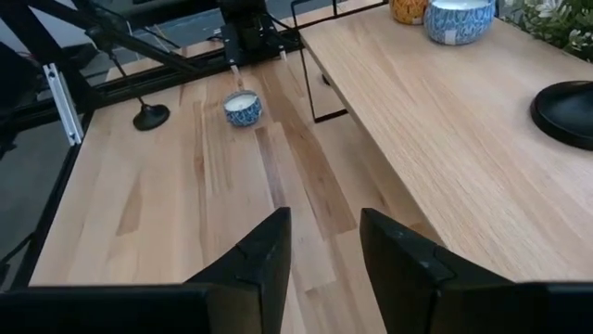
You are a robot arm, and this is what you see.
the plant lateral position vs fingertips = right: 20.8 centimeters
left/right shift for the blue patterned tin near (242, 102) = left: 11.1 centimeters
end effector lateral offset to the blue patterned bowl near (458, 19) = right: 13.2 centimeters
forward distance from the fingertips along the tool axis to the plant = 18.9 centimeters
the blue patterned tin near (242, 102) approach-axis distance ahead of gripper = 40.4 centimeters
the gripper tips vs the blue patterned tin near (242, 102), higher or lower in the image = lower
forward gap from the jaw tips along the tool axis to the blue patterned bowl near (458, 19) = 20.9 centimeters
